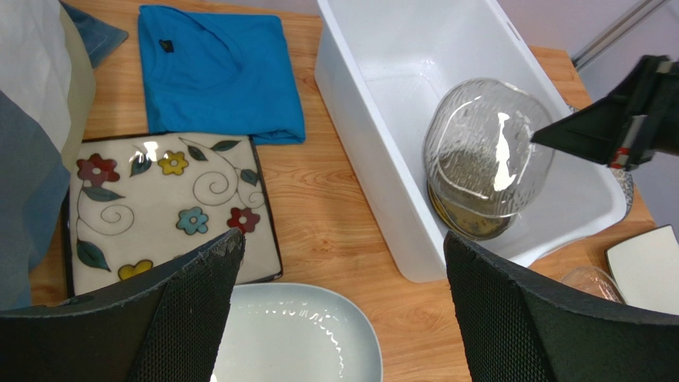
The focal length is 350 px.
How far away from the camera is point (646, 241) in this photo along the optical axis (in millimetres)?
630

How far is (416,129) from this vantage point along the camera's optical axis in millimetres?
590

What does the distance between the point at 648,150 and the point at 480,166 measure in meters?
0.175

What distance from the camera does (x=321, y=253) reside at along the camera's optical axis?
0.455 m

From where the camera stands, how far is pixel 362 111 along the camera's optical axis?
40.9 cm

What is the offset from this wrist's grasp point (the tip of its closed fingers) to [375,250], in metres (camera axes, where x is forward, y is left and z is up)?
(0.330, -0.044, -0.059)

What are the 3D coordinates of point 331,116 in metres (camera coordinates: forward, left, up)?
(0.526, 0.020, 0.118)

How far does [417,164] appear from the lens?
1.841ft

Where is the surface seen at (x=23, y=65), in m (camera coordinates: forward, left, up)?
(0.266, 0.250, 0.100)

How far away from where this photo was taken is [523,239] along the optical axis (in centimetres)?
52.2

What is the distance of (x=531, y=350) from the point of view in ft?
0.260

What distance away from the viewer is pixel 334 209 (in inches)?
19.10

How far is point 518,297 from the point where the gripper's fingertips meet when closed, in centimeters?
7.8

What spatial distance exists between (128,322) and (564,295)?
97 mm

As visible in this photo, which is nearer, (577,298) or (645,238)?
(577,298)

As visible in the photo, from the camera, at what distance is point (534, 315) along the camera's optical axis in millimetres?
78

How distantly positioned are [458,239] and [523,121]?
37.6 cm

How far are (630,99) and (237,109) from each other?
1.456ft

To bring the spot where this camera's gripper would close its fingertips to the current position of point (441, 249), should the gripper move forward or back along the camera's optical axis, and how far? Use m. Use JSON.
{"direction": "forward", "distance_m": 0.202}

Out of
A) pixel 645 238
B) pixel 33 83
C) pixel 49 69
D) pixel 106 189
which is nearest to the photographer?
pixel 33 83

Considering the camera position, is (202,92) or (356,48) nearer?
(202,92)

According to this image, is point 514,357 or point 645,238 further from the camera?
point 645,238

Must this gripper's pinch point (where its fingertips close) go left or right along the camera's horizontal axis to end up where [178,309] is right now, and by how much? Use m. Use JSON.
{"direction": "left", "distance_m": 0.044}

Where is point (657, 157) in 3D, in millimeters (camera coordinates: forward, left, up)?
(723, -665, 77)

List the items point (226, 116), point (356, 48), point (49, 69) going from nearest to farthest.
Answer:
point (49, 69) < point (226, 116) < point (356, 48)

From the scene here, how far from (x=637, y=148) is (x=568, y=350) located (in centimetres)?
32.3

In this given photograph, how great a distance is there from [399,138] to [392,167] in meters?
0.206
